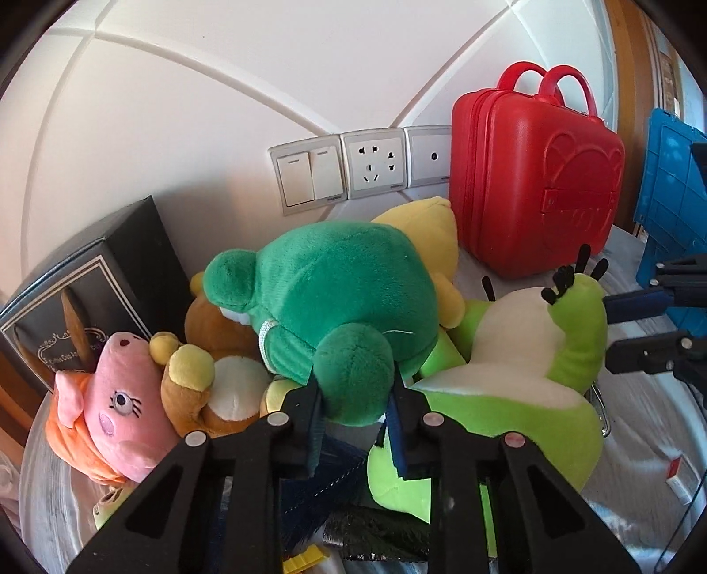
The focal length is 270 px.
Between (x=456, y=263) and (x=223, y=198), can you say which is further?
(x=223, y=198)

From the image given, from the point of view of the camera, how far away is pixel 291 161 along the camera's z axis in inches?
10.54

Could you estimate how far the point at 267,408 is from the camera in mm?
146

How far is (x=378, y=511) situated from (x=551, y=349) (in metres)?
0.147

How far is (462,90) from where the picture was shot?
0.271 meters

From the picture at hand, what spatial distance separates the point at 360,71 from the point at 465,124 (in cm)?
13.4

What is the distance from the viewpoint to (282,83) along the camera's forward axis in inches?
8.37

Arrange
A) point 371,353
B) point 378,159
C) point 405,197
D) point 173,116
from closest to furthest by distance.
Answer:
point 371,353
point 173,116
point 378,159
point 405,197

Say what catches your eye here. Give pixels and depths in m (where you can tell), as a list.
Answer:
- pink pig (117, 398)
- brown bear (212, 384): 0.148 m
- dark green plush toy (336, 283): 0.124 m

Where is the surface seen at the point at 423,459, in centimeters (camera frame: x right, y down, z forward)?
(2.1, 4.7, 6.8)

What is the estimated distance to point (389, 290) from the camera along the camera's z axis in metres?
0.125

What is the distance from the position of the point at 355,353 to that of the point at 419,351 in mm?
44

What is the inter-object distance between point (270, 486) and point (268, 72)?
32.5cm

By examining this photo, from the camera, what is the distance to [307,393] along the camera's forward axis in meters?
0.094

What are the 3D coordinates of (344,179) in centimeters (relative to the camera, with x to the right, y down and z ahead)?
(-0.9, -14.3, 30.2)

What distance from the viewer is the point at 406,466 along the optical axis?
0.067 metres

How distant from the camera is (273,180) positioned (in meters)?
0.277

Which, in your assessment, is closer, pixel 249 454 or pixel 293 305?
pixel 249 454
